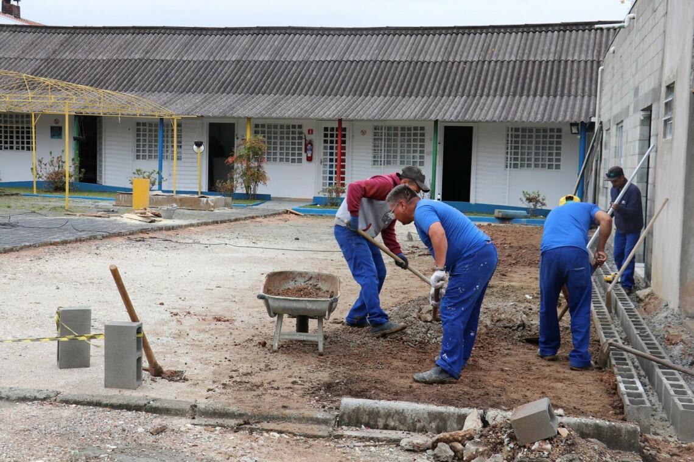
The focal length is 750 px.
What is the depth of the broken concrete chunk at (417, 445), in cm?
453.9
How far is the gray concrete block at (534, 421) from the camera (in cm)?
420.3
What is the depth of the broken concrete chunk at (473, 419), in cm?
457.4
